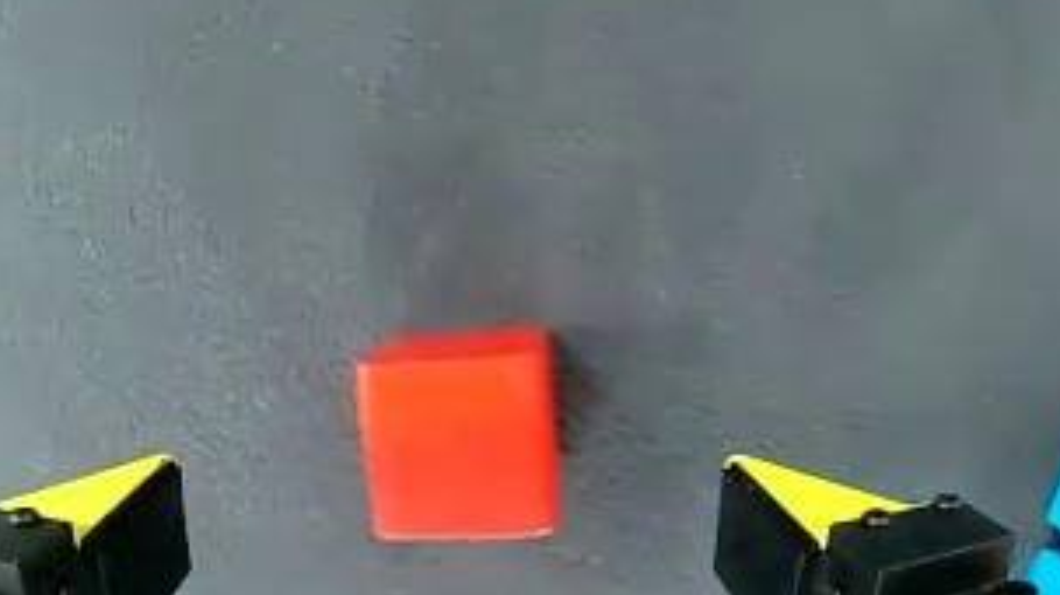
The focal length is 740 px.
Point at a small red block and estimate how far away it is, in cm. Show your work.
Pixel: (460, 407)
Edge pixels: (362, 438), (555, 431)
Size in pixels = √((555 - 362)² + (438 - 431)²) = 193 px
Actual size ≈ 2.9 cm
Distance from the camera = focal length × actual size / size in pixels = 740 × 2.9 / 193 = 11.1 cm
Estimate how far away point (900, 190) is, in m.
0.127
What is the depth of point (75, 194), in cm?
14.9
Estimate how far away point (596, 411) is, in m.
0.134
